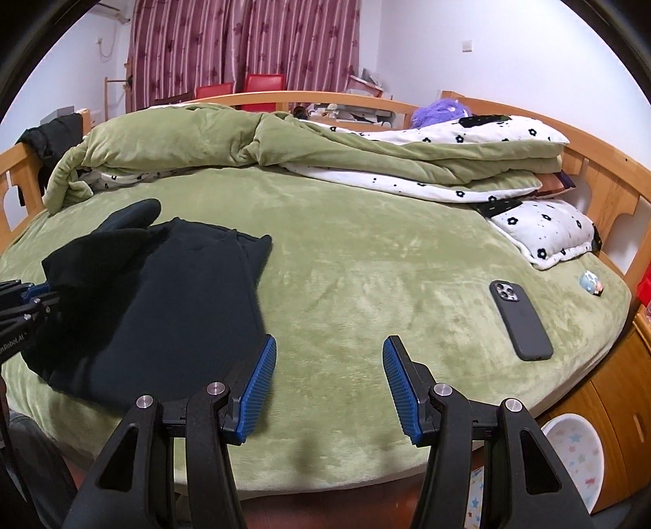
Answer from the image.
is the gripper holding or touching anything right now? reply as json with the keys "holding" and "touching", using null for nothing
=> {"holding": null, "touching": null}
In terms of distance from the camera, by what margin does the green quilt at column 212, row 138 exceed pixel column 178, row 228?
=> Around 0.251 metres, I think.
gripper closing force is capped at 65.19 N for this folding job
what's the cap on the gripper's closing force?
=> 65.19 N
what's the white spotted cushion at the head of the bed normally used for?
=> resting your head on
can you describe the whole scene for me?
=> it's a bedroom with a wooden-framed bed covered in green bedding, with a dark piece of clothing and a phone lying on it. there's a white pillow with black marks near the headboard, and patterned reddish-purple curtains hang in the background. two dark gripper arms with blue pads reach in from the bottom of the view.
